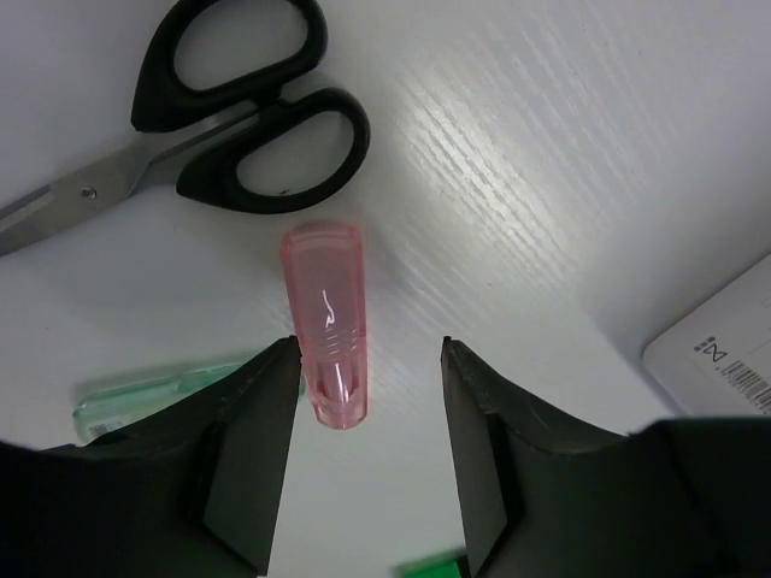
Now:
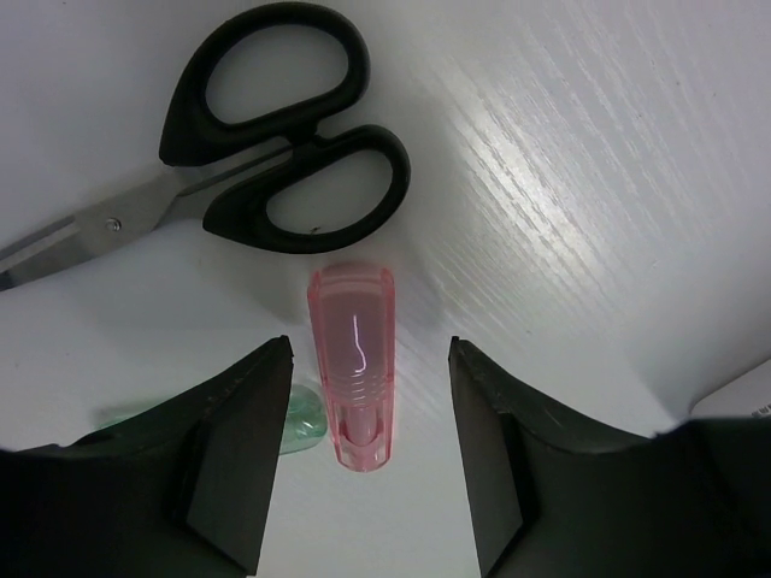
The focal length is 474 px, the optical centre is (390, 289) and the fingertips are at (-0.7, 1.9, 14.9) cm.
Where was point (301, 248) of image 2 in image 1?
[273, 208]
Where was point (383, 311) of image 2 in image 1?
[352, 267]
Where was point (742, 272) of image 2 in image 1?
[678, 217]
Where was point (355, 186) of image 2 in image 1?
[320, 146]
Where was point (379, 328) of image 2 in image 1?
[350, 284]
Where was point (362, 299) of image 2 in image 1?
[331, 254]
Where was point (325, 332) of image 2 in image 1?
[299, 290]
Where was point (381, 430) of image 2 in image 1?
[357, 386]
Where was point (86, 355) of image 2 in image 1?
[64, 329]
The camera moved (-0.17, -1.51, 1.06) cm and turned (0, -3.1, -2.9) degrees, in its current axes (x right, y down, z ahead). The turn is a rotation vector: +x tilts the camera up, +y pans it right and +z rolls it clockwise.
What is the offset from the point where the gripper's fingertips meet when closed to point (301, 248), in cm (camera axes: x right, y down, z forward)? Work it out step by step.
Match in image 1: (273, 208)
Lens distortion: small
Without the rotation = (273, 208) rotated by (0, 3.1, 2.9) degrees = (304, 204)
Shift in y = 204 - 248 = -44 px
Pixels from centre = 204 - 289 = -85 px
Depth = (focal length * move down - pixels from centre * move ahead) / shift = (474 * (-1.51) - (-85) * 1.06) / (-44) = (-715.74 - (-90.1)) / (-44) = -625.64 / (-44) = 14.2 cm
Right of the camera = (x - centre x) * depth / focal length = (301 - 390) * 14.2 / 474 = -2.7 cm
Down from the camera = (y - centre y) * depth / focal length = (248 - 289) * 14.2 / 474 = -1.2 cm
From the fingertips = (right, down, depth) - fingertips = (-2.7, -1.2, 14.2) - (-0.7, 1.9, 14.9) = (-2.0, -3.1, -0.7) cm
Is that point where the fingertips would close? no
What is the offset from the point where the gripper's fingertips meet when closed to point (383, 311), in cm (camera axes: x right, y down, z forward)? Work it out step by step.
Match in image 1: (352, 267)
Lens distortion: small
Without the rotation = (352, 267) rotated by (0, 3.1, 2.9) degrees = (379, 266)
Shift in y = 266 - 311 = -45 px
Pixels from centre = 266 - 289 = -23 px
Depth = (focal length * move down - pixels from centre * move ahead) / shift = (474 * (-1.51) - (-23) * 1.06) / (-45) = (-715.74 - (-24.38)) / (-45) = -691.36 / (-45) = 15.4 cm
Right of the camera = (x - centre x) * depth / focal length = (383 - 390) * 15.4 / 474 = -0.2 cm
Down from the camera = (y - centre y) * depth / focal length = (311 - 289) * 15.4 / 474 = 0.7 cm
From the fingertips = (right, down, depth) - fingertips = (-0.2, 0.7, 15.4) - (-0.7, 1.9, 14.9) = (0.5, -1.2, 0.5) cm
Is that point where the fingertips would close? maybe
